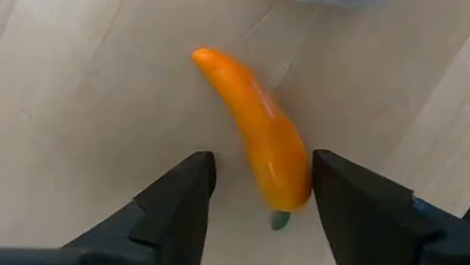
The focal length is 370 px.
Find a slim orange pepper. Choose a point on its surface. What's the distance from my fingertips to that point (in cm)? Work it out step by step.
Where the fingertips would meet: pixel (256, 170), depth ≈ 11.0 cm
Slim orange pepper: pixel (253, 129), depth ≈ 9.7 cm
Forward = object depth − fingertip depth = 9.7 − 11.0 = -1.3 cm
Right of the fingertips ≈ -0.2 cm
Down from the fingertips ≈ -1.3 cm
Distance = √(forward² + right² + down²) = √((-1.3)² + (-0.2)² + (-1.3)²) = 1.8 cm
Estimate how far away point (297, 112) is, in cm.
10.6
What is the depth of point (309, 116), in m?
0.108
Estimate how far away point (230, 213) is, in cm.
11.3
